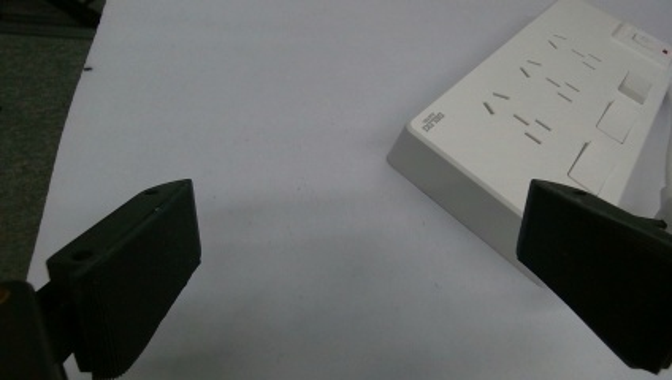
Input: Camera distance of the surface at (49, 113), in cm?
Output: 92.8
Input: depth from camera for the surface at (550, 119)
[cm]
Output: 16.3
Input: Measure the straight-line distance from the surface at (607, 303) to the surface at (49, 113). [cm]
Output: 121.9
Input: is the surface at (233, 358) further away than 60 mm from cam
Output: yes
